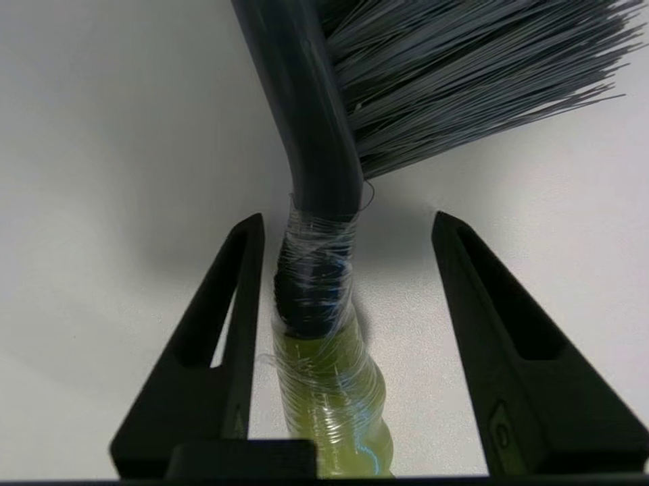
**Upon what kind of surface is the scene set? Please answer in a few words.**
A plain, pale surface

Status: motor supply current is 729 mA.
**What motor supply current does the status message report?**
The reported motor supply current is 729 mA.

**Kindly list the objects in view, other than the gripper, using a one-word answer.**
Brush

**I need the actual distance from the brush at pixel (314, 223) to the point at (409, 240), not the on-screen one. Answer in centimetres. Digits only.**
4.2

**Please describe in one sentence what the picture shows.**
The picture shows a brush with dark bristles and a black and yellow-green handle wrapped in clear material, positioned between two black gripper fingers.

